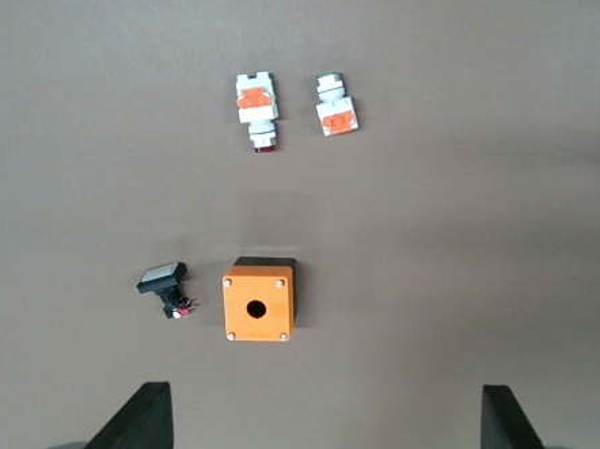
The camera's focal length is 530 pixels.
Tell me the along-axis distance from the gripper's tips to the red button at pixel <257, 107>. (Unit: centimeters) Around 40.3 centimeters forward.
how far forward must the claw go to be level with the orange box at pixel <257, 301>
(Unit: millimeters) Roughly 420 millimeters.
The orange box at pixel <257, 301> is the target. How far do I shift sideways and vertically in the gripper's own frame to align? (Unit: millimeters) To center the orange box at pixel <257, 301> on the tool axis, the gripper moves 105 millimeters left and 71 millimeters down.
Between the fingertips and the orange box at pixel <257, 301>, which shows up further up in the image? In the image, the orange box at pixel <257, 301> appears further up.
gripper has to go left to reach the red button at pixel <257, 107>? Yes
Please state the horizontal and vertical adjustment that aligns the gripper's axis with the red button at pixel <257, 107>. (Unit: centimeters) Move the gripper 9.8 centimeters left and 14.1 centimeters up.
